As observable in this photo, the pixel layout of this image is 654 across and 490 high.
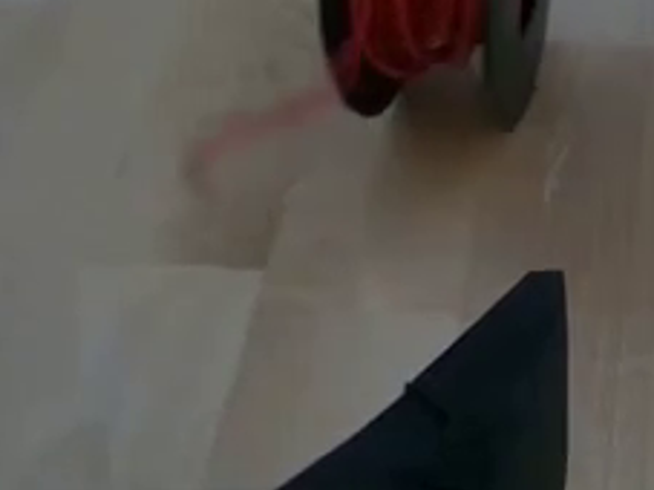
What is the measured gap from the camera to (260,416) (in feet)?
0.628

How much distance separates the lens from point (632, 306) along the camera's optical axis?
18.2 centimetres

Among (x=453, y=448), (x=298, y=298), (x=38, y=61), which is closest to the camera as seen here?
(x=453, y=448)

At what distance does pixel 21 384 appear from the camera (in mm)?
208

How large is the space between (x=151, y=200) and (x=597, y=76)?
0.349ft

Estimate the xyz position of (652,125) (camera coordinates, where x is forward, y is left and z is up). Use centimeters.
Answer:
(20.3, -7.4, 2.7)

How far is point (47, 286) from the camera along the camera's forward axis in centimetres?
22.0

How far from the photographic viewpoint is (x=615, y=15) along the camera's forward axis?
0.222 m

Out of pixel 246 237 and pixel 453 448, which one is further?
pixel 246 237

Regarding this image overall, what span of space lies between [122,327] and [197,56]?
0.244ft

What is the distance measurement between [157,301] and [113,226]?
2.3cm

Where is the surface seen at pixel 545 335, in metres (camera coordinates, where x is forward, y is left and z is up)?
(0.085, -0.020, -0.008)

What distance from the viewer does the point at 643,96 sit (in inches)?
8.18

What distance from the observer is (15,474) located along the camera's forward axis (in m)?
0.198

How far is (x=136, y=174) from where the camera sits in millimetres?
231

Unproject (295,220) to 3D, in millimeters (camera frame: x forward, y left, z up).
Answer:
(213, 6, 6)

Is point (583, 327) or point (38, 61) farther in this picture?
point (38, 61)

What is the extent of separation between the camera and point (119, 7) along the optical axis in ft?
0.862

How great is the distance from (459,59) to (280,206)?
0.052m

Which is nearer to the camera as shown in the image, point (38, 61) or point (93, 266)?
point (93, 266)

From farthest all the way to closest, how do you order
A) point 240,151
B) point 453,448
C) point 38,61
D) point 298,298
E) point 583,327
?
1. point 38,61
2. point 240,151
3. point 298,298
4. point 583,327
5. point 453,448

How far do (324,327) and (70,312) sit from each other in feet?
0.178

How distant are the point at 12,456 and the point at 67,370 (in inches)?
0.72
